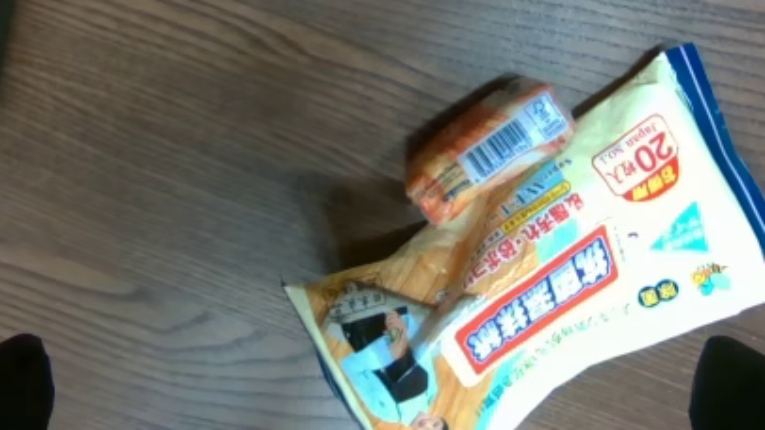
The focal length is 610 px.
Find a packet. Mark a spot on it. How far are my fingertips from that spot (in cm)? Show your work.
Where the fingertips would meet: pixel (355, 371), depth ≈ 9.5 cm
Packet: pixel (611, 248), depth ≈ 28.2 cm
Ahead = object depth - fingertip depth = 28.2 - 9.5 = 18.7 cm
Right of the fingertips ≈ 11.6 cm
Down from the fingertips ≈ 0.9 cm
Straight-line distance = √(ahead² + right² + down²) = √(18.7² + 11.6² + 0.9²) = 22.0 cm
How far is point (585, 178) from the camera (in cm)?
27.0
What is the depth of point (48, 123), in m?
0.320
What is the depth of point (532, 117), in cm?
24.8
